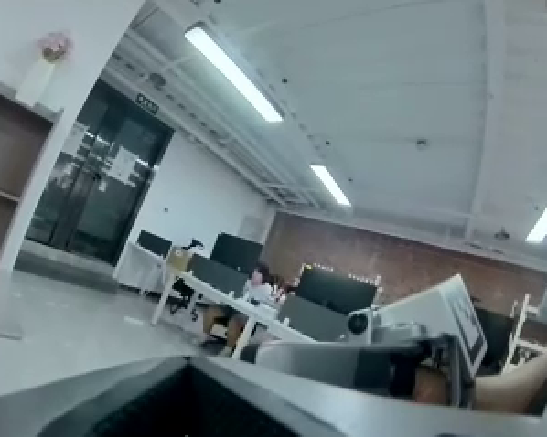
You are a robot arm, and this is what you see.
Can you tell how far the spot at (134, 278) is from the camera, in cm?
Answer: It's 313.1 centimetres away.
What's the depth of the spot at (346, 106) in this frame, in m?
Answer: 2.293 metres from the camera.
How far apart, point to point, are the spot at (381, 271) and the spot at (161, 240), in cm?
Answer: The distance is about 300.7 centimetres.
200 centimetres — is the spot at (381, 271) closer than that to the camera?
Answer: no
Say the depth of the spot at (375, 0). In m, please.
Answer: Depth: 1.320 metres.
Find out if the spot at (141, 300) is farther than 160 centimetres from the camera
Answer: yes
